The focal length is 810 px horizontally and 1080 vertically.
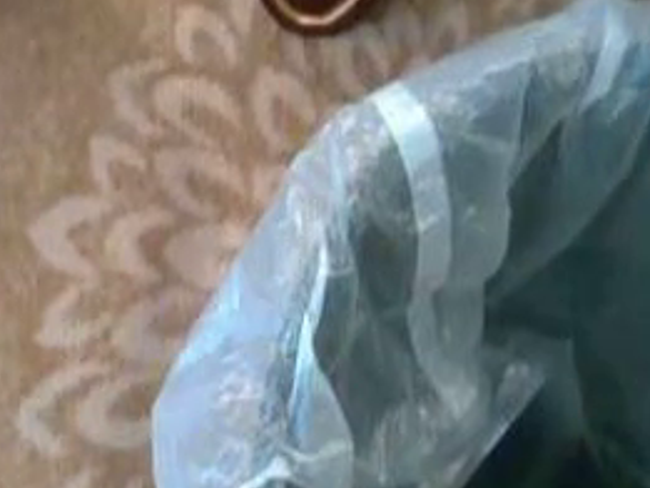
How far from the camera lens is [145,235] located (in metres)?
0.513

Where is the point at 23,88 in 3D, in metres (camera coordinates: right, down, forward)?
(-0.213, -0.083, 0.555)

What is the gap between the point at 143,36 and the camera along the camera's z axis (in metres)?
0.582

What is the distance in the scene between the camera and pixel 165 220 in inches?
20.46

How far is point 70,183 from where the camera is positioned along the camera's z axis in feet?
1.719

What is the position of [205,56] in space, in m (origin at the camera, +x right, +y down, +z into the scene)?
(-0.086, -0.100, 0.576)

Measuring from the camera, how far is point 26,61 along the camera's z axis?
1.855 ft

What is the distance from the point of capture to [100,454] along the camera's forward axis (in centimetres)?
44.7

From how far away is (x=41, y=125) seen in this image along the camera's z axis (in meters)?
0.542

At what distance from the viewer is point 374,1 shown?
576mm

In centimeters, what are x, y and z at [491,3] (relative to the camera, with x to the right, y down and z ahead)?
(11.1, -12.2, 58.4)

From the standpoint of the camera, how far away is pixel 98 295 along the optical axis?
0.490 meters
